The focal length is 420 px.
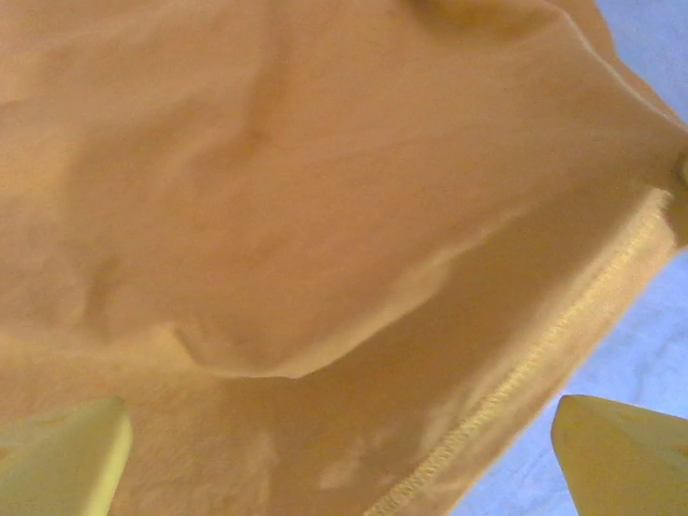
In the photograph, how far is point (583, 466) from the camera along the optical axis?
84 millimetres

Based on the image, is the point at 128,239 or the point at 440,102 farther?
the point at 440,102

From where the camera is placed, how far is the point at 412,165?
0.693ft

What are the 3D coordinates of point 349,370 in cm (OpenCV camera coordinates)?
(0.5, 5.0, 18.9)

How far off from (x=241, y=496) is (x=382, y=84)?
209 mm

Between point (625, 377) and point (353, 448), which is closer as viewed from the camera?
point (353, 448)

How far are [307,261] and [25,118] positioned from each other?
0.504 feet

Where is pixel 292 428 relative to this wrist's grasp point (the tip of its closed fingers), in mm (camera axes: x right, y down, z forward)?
(-20, 38, 90)

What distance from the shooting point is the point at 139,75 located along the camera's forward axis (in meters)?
0.213

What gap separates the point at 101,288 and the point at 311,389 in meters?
0.104

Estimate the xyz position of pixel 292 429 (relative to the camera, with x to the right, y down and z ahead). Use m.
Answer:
(-0.019, 0.074, 0.182)

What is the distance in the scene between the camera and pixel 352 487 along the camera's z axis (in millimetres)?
178

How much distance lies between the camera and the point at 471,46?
22.5 cm

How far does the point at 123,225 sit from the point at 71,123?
6.0 centimetres

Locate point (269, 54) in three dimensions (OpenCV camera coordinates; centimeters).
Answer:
(-3.6, -10.9, 22.2)

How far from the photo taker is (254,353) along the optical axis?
185 mm

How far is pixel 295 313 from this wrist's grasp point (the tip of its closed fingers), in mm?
102

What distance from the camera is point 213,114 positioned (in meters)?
0.212

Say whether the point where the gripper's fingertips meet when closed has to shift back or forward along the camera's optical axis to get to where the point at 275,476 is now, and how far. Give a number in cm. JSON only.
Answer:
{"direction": "forward", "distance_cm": 8.5}

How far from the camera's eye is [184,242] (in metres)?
0.196

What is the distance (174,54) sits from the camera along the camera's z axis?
8.55 inches

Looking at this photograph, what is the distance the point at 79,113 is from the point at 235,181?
8.4cm

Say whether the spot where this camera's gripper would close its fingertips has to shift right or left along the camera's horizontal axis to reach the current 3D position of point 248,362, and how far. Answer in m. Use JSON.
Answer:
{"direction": "left", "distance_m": 0.040}

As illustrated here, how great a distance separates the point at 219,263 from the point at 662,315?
0.222 m
